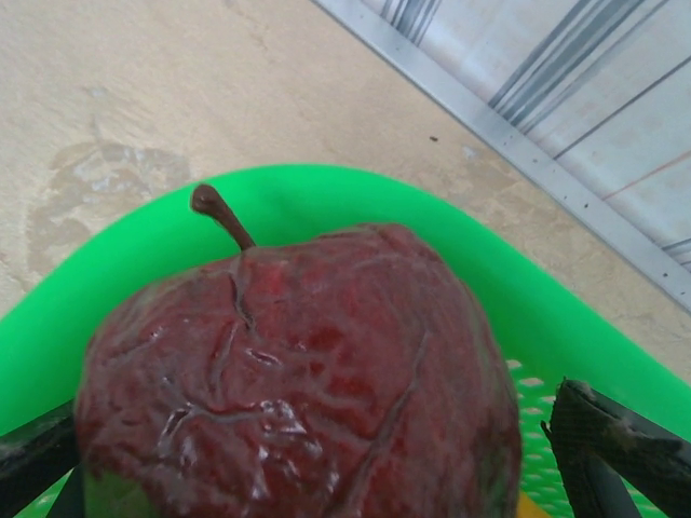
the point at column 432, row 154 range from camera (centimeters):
22.3
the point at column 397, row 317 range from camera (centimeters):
7.1
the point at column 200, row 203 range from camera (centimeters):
8.3
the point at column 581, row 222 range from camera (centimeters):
25.0
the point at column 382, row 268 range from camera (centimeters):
7.6
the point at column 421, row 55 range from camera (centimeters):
25.3
